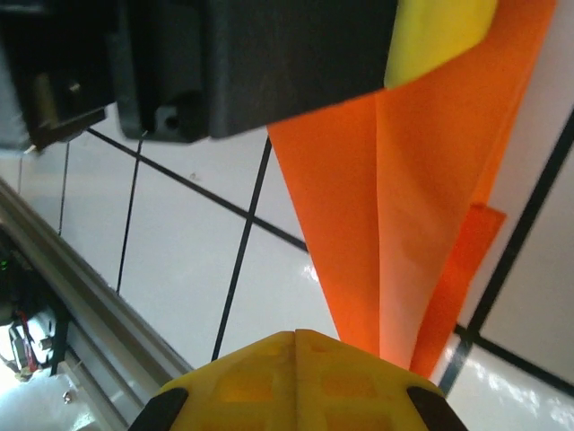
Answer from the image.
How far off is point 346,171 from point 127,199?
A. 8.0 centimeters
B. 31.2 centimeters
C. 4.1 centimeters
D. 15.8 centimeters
D
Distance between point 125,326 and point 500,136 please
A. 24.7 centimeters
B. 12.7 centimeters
A
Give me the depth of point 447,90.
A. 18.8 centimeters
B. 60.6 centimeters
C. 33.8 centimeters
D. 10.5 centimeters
D
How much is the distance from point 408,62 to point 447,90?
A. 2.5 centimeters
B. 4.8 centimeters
B
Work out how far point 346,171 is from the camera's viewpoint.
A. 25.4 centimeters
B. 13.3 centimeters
B
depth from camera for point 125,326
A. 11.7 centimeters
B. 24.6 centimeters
B
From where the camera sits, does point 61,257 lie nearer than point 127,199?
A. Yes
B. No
B
